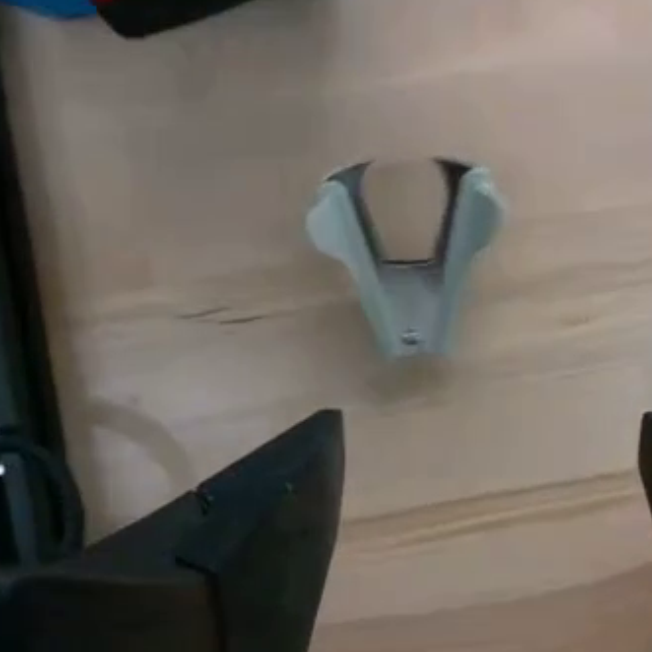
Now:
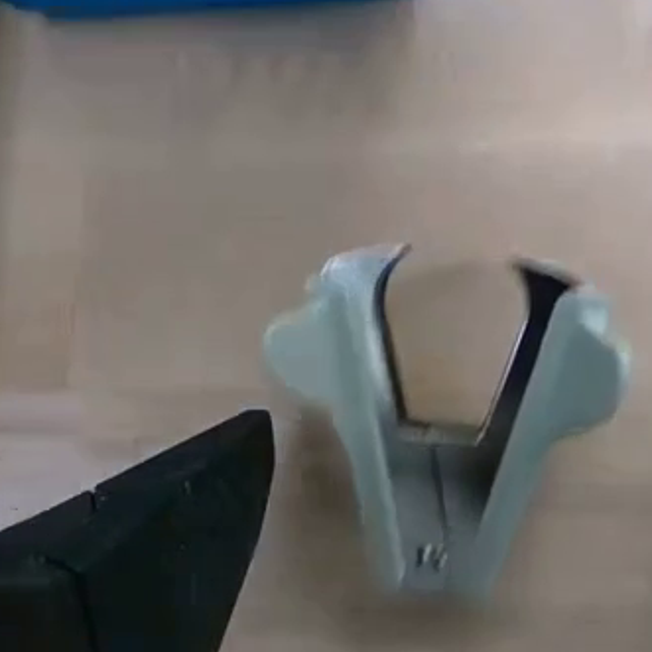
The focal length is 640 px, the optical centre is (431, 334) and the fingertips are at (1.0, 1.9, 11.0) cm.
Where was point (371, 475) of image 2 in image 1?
[371, 297]
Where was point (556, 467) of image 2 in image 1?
[476, 274]
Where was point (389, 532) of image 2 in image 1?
[387, 328]
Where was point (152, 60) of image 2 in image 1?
[151, 47]
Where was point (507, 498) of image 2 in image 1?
[450, 296]
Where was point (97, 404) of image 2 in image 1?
[178, 292]
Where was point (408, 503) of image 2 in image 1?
[397, 306]
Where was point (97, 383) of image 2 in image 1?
[173, 278]
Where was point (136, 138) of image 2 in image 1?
[154, 107]
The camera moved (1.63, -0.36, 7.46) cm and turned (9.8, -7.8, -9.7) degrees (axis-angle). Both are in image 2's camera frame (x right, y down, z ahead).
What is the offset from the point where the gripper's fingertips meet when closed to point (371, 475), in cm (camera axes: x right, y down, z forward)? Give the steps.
Same point in image 1: (371, 297)
Lens distortion: small
Corrected for the turn = (371, 297) rotated by (-9.8, 7.8, 9.7) degrees = (456, 404)
Disparity in x = 456 − 371 = 85 px
Pixels from centre = 456 − 431 = 25 px
Depth = (focal length × move right − pixels from centre × move ahead) / disparity = (640 × 1.63 − 25 × 7.46) / 85 = (1043.2 − 186.5) / 85 = 856.7 / 85 = 10.1 cm
Right of the camera = (x − centre x) × depth / focal length = (371 − 431) × 10.1 / 640 = -0.9 cm
Down from the camera = (y − centre y) × depth / focal length = (475 − 334) × 10.1 / 640 = 2.2 cm
Offset = (right, down, depth) − fingertips = (-0.9, 2.2, 10.1) − (1.0, 1.9, 11.0) = (-1.9, 0.3, -0.9) cm
Between the fingers? yes
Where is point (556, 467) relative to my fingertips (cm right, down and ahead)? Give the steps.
Same point in image 1: (476, 274)
Lens distortion: small
Corrected for the turn = (476, 274) rotated by (-9.8, 7.8, 9.7) degrees = (565, 399)
Disparity in y = 399 − 467 = -68 px
Pixels from centre = 399 − 334 = 65 px
Depth = (focal length × move down − pixels from centre × move ahead) / disparity = (640 × (-0.36) − 65 × 7.46) / (-68) = (-230.4 − 484.9) / (-68) = -715.3 / (-68) = 10.5 cm
Right of the camera = (x − centre x) × depth / focal length = (556 − 431) × 10.5 / 640 = 2.1 cm
Down from the camera = (y − centre y) × depth / focal length = (467 − 334) × 10.5 / 640 = 2.2 cm
Offset = (right, down, depth) − fingertips = (2.1, 2.2, 10.5) − (1.0, 1.9, 11.0) = (1.1, 0.3, -0.5) cm
Between the fingers? yes
